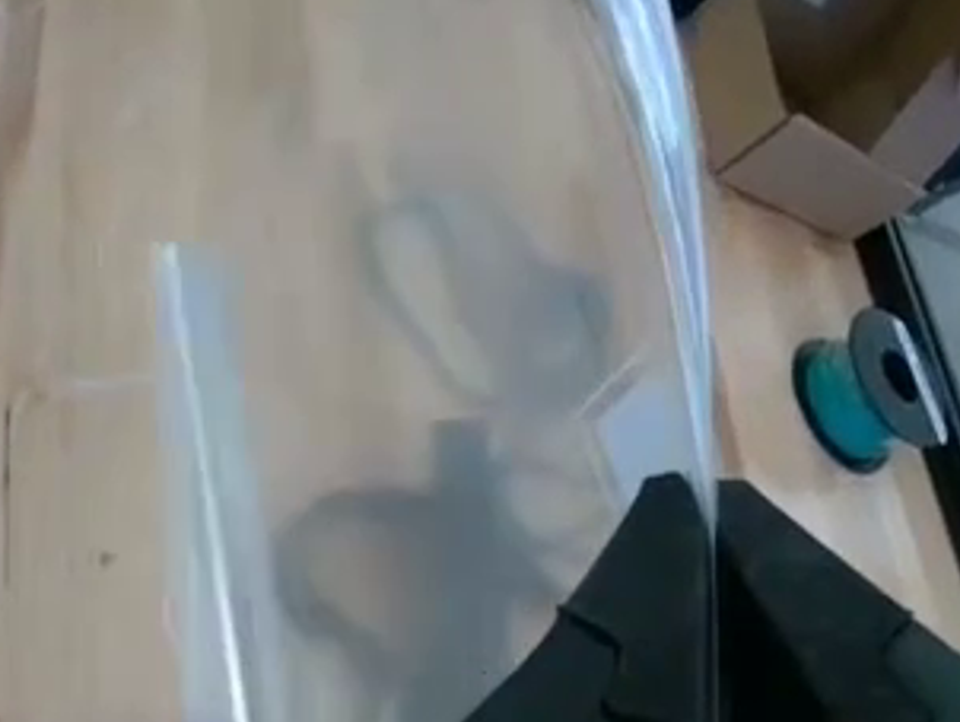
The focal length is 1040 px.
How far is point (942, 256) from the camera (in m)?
2.572
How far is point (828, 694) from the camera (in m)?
0.064
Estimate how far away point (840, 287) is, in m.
0.535
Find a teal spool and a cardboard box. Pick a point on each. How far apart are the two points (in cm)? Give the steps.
Teal spool: pixel (850, 430), depth ≈ 45.6 cm
Cardboard box: pixel (850, 84), depth ≈ 57.2 cm
Offset in the image plane ≈ 18.5 cm
Depth offset = 57.2 − 45.6 = 11.6 cm
Total distance = √(offset in the image plane² + depth offset²) = √(18.5² + 11.6²) = 21.8 cm
